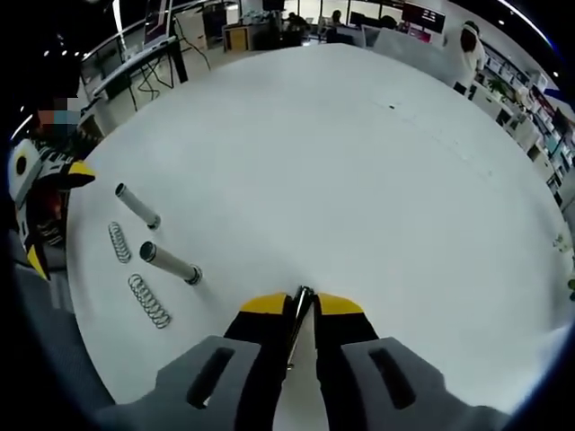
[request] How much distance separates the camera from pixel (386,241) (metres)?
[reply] I'd say 0.144 metres.
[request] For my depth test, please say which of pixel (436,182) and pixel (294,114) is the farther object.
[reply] Pixel (294,114), it's more distant.
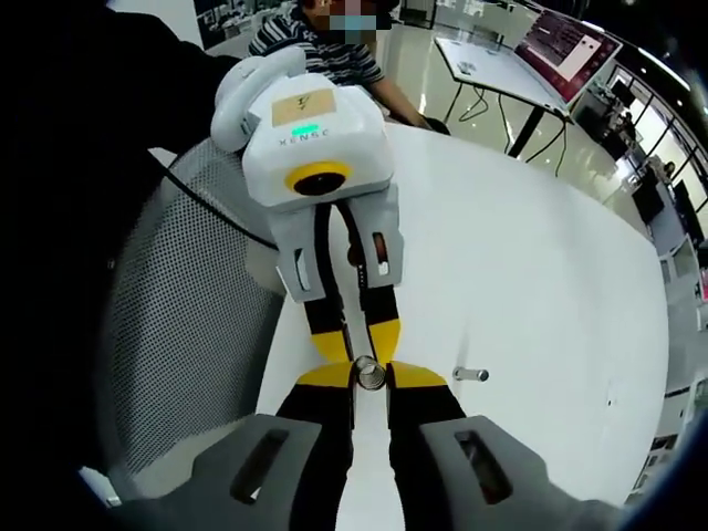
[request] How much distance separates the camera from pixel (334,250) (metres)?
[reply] I'd say 0.290 metres.
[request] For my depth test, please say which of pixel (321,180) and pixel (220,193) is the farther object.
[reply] Pixel (220,193), it's more distant.
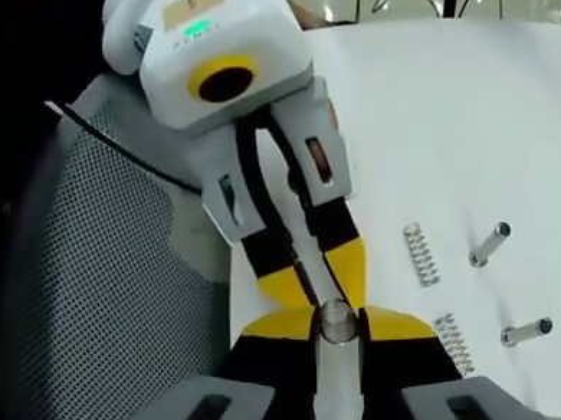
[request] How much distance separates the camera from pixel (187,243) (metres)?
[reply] I'd say 0.274 metres.
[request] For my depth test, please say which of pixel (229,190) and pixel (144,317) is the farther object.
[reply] Pixel (144,317), it's more distant.
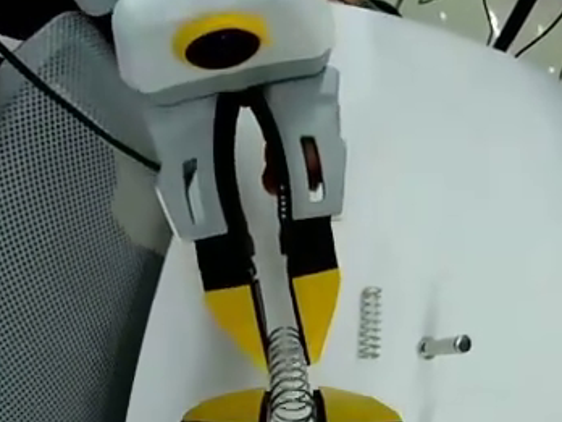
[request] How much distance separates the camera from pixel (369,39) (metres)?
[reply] I'd say 0.383 metres.
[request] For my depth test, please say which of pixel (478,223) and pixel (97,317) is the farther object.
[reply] Pixel (478,223), it's more distant.
